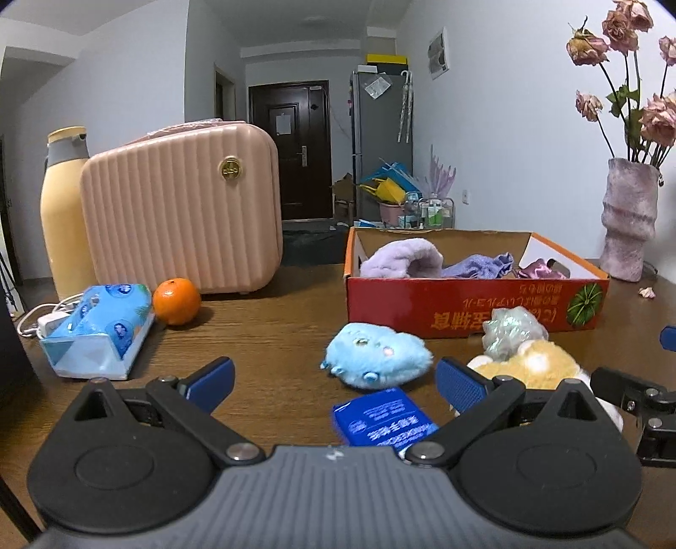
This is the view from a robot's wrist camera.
Measured from the camera, the closer of the small blue packet @ (380, 416) and the blue tissue pack @ (102, 330) is the small blue packet.
Measured from the camera, the closer of the blue plush @ (376, 355) and the pink scrunchie @ (541, 268) is the blue plush.
Measured from the camera, the closer of pixel (314, 403) and the yellow-and-white plush @ (532, 368) is the yellow-and-white plush @ (532, 368).
Measured from the camera, the closer of the red cardboard box @ (473, 308) and the purple cloth @ (478, 264) is the red cardboard box.
Measured from the camera, the closer of pixel (477, 315) and the pink ribbed case @ (182, 211) is pixel (477, 315).
Measured from the camera, the closer of pixel (290, 128) and pixel (451, 123) is pixel (451, 123).
Measured from the camera, pixel (324, 45) is 349.6 cm away.
